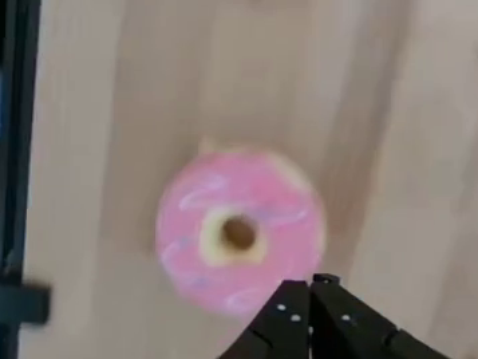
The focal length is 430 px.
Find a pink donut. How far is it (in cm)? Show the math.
Pixel: (234, 235)
Endpoints: (168, 274), (306, 181)
Span in the image = √((306 − 168)² + (274 − 181)²) = 166 px
True span ≈ 8.1 cm
Distance = focal length × true span / span in the image = 430 × 8.1 / 166 = 21.0 cm
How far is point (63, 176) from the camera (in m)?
0.244
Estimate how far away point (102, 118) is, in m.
0.235
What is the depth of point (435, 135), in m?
0.212
